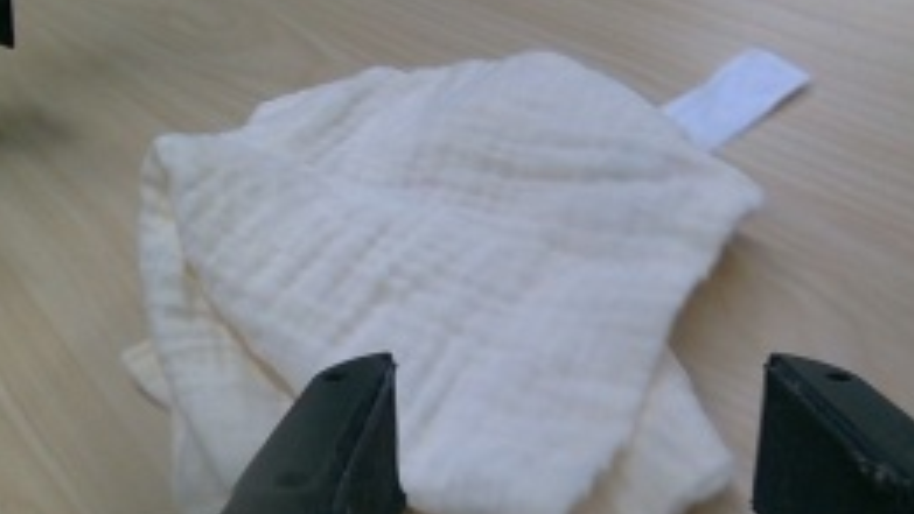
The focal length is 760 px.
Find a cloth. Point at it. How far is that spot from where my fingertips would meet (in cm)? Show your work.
Where the fingertips would meet: at (573, 407), depth ≈ 11.2 cm
Cloth: at (467, 215), depth ≈ 21.7 cm
Forward = object depth - fingertip depth = 21.7 - 11.2 = 10.5 cm
Right of the fingertips ≈ -2.2 cm
Down from the fingertips ≈ -4.9 cm
Straight-line distance = sqrt(forward^2 + right^2 + down^2) = sqrt(10.5^2 + (-2.2)^2 + (-4.9)^2) = 11.8 cm
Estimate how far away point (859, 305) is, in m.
0.189
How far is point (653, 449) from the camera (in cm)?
16.9
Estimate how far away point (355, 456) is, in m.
0.076
